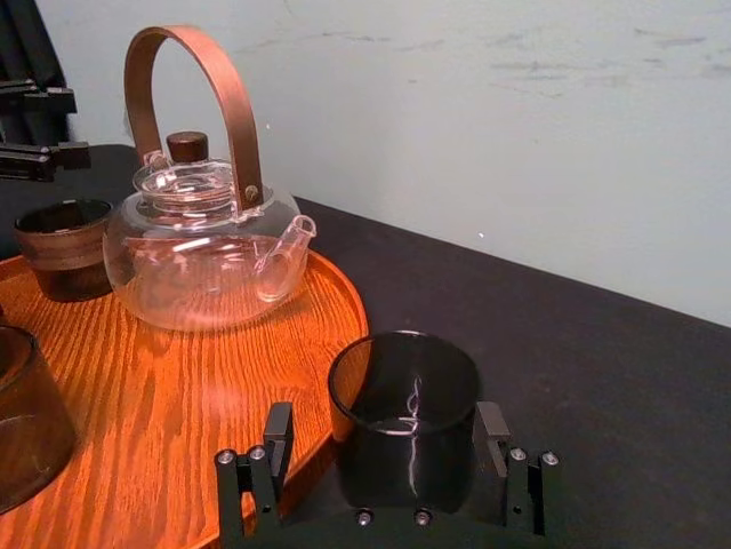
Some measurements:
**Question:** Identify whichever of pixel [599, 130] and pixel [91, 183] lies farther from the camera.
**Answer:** It's pixel [91, 183].

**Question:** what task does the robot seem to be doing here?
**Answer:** It looks like it's arranging a tea set, picking up or placing a piece at the edge of the round wooden tray.

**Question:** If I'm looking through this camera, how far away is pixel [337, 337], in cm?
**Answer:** About 30.7 centimeters from the camera.

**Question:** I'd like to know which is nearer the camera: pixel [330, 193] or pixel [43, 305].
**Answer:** Pretty sure it's pixel [43, 305].

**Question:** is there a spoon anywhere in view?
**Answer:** No, no spoon visible.

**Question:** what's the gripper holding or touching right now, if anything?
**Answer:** It has a dark, see-through glass cup between its fingers.

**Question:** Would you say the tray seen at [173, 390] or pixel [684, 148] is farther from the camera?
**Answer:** Looks like pixel [684, 148].

